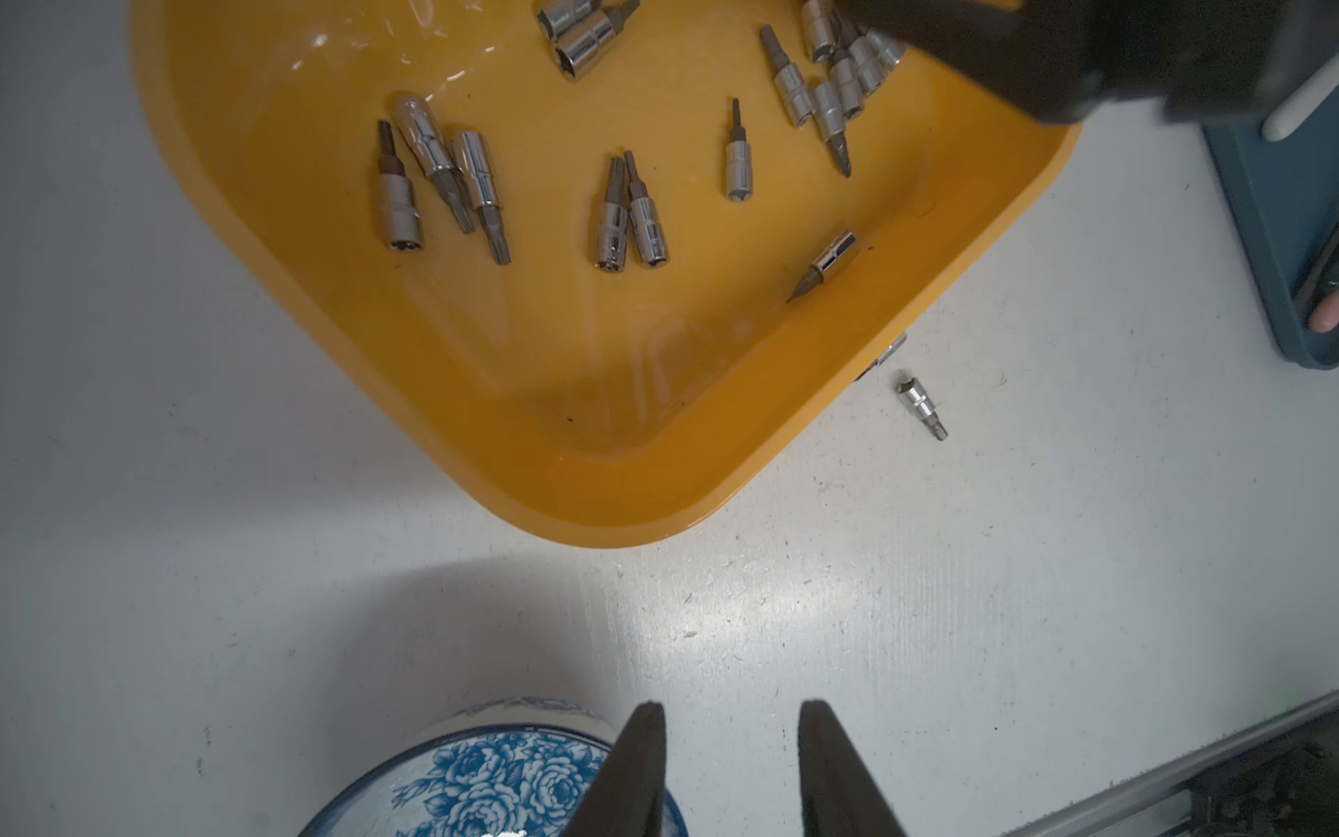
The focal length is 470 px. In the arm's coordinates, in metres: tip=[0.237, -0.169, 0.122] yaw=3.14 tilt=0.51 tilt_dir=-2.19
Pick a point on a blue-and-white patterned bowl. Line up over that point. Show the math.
Blue-and-white patterned bowl: pixel (499, 771)
Where the gripper would land: (614, 550)
Offset right in the picture ~ -0.045 m
Offset up in the picture ~ -0.062 m
Picture right, in the arm's axes = (cos(yaw), sin(yaw)) = (cos(3.14), sin(3.14)) = (-1.000, 0.002)
Picture up, in the arm's axes = (-sin(yaw), cos(yaw)) = (-0.002, -1.000)
Move = offset right * picture right + offset up * picture up = -0.045 * (-1.000, 0.002) + (-0.062) * (-0.002, -1.000) = (0.045, 0.062) m
New position = tip + move = (0.237, -0.169) + (0.045, 0.062) = (0.282, -0.107) m
Length of the move = sqrt(0.045**2 + 0.062**2) = 0.077 m
Lined up before moving (within 0.02 m)? 0.077 >= 0.02, so no
